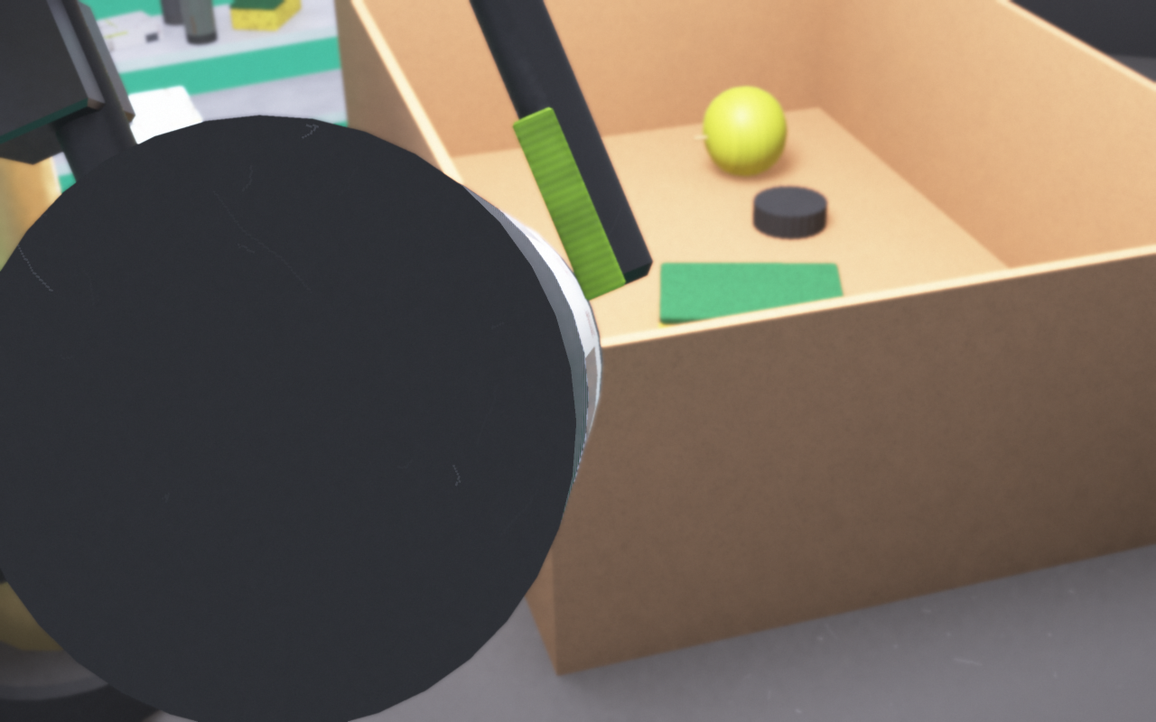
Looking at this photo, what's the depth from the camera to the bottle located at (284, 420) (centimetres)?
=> 14.6 centimetres
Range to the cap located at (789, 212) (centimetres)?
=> 105.2 centimetres
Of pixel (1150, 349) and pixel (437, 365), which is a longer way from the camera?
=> Pixel (1150, 349)
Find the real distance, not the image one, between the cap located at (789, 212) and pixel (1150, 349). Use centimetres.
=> 39.0 centimetres
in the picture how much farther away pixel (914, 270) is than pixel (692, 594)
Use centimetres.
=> 32.5 centimetres
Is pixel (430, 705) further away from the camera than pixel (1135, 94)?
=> Nope
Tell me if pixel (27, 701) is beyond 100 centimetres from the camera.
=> Nope
